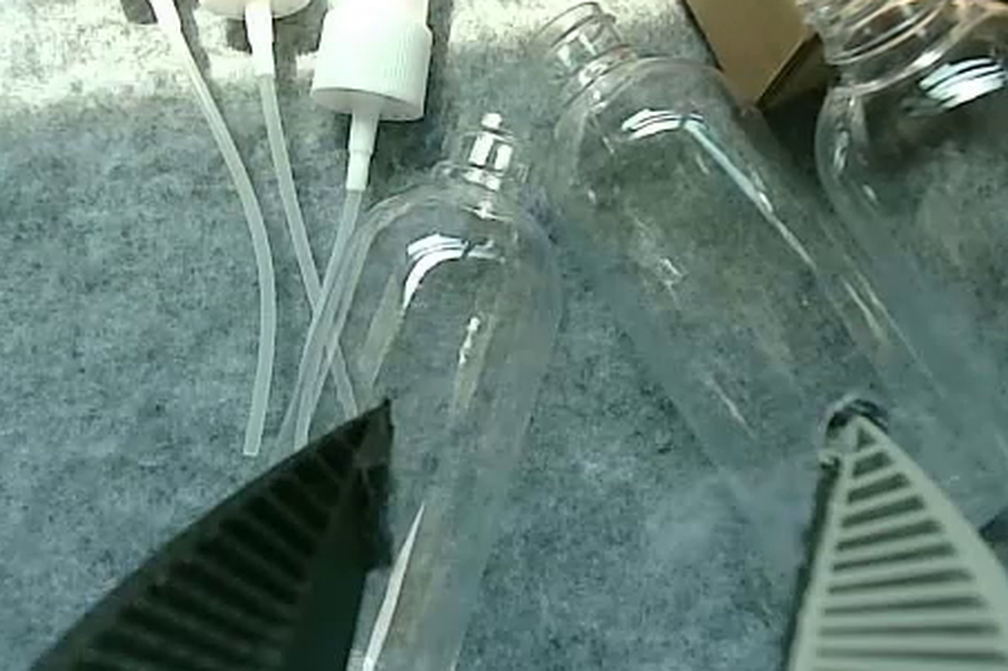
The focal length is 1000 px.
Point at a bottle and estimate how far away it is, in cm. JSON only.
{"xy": [743, 302], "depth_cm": 20.3}
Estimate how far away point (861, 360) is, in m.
0.20
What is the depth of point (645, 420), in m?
0.20
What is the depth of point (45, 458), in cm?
20.6
